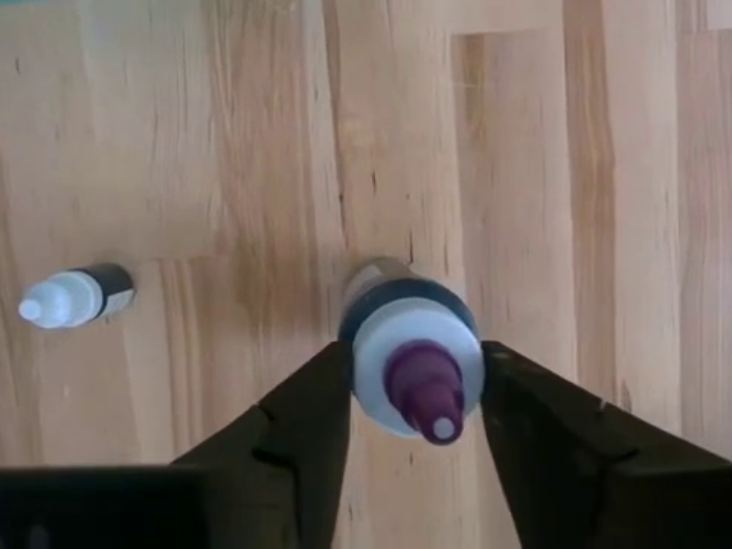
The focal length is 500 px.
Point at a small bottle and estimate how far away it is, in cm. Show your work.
Location: (81, 295)
Endpoints: (69, 270), (82, 324)
Size in pixels = sqrt((82 - 69)^2 + (324 - 270)^2) = 56 px
Real size: about 1.8 cm
Depth = focal length * real size / size in pixels = 500 * 1.8 / 56 = 16.1 cm
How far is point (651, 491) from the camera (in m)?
0.050
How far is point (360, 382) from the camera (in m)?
0.099
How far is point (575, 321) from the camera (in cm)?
19.5
